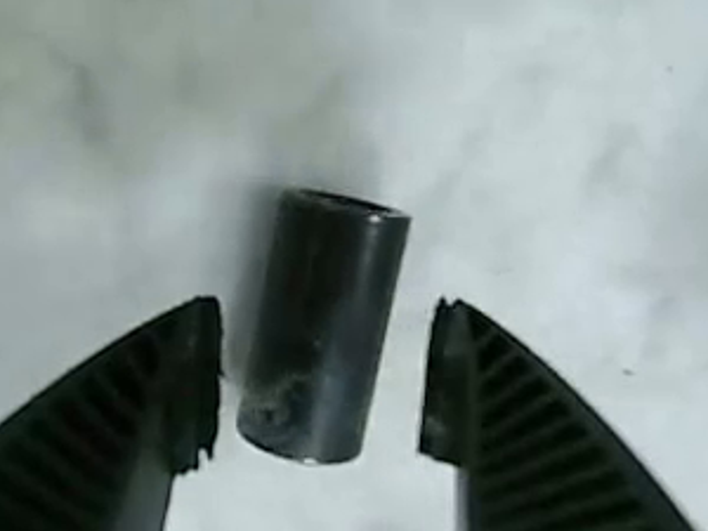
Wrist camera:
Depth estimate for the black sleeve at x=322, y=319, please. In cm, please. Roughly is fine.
Around 14 centimeters

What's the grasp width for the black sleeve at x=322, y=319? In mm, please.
Around 17 millimeters

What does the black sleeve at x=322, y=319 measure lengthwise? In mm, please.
Around 35 millimeters

